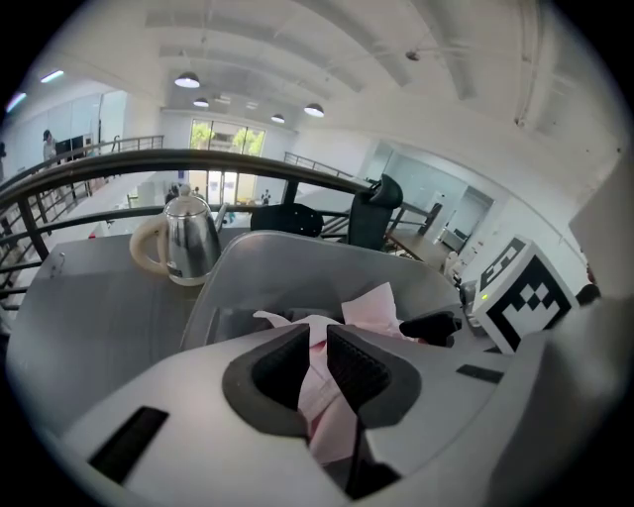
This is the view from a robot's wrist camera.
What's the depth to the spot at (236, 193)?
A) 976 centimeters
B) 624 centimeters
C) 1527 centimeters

B) 624 centimeters

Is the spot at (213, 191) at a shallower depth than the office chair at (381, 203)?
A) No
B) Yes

A) No

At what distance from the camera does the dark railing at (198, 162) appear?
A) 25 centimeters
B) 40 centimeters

B) 40 centimeters

